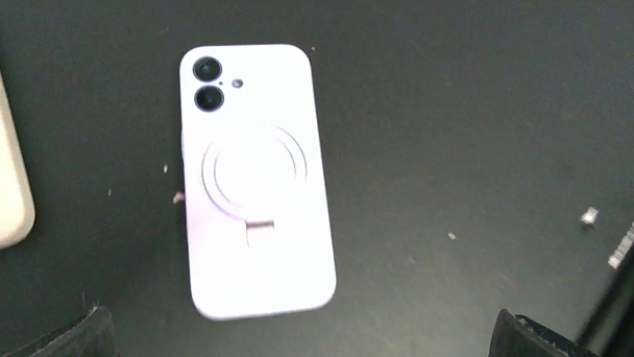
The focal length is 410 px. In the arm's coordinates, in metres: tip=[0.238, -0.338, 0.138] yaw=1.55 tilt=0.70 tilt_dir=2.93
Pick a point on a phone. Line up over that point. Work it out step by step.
Phone: at (262, 260)
Where the gripper would land: (268, 313)
Offset right in the picture: about -0.004 m
Offset up in the picture: about 0.027 m
Picture right, in the arm's axes = (cos(yaw), sin(yaw)) = (cos(1.55), sin(1.55)) = (0.021, 1.000)
Picture up, in the arm's axes = (-sin(yaw), cos(yaw)) = (-1.000, 0.021)
Move = offset right * picture right + offset up * picture up = -0.004 * (0.021, 1.000) + 0.027 * (-1.000, 0.021) = (-0.027, -0.003) m
Goal = tip + move = (0.238, -0.338) + (-0.027, -0.003) = (0.211, -0.341) m
Distance to move = sqrt((-0.027)^2 + (-0.003)^2) = 0.027 m
Already lined up (within 0.02 m)? 0.027 >= 0.02, so no
